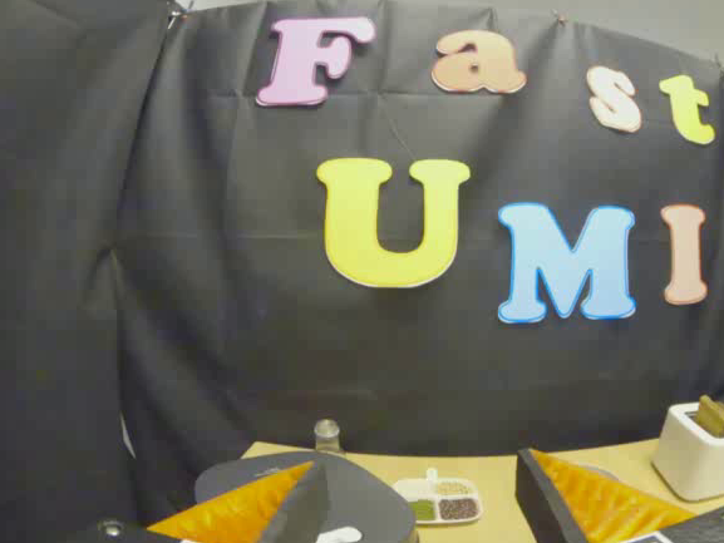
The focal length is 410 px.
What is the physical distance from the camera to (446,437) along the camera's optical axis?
0.899 metres

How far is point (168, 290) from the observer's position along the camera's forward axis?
3.054ft

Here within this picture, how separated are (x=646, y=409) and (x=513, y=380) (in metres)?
0.443

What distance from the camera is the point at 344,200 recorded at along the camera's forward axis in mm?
938

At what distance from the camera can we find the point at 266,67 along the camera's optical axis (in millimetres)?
971

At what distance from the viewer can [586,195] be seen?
2.908 ft

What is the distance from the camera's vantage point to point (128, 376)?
913 millimetres

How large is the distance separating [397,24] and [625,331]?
1162 mm

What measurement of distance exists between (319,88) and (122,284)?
773 mm

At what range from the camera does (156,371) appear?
3.010 feet

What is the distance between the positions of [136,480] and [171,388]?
16.44 inches

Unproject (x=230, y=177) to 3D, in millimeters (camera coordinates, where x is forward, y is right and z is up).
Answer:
(968, -344, 271)

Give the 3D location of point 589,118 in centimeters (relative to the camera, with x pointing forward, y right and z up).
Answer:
(88.8, 60.2, 48.3)

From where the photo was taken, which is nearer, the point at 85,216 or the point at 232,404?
the point at 85,216

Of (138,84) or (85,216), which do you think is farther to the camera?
(138,84)

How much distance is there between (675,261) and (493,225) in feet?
1.817

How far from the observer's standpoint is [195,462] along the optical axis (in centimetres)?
92.2

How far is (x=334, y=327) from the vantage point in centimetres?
93.1

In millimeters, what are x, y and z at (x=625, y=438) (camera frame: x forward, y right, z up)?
(852, 720, -541)

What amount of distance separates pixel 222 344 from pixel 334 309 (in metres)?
0.306
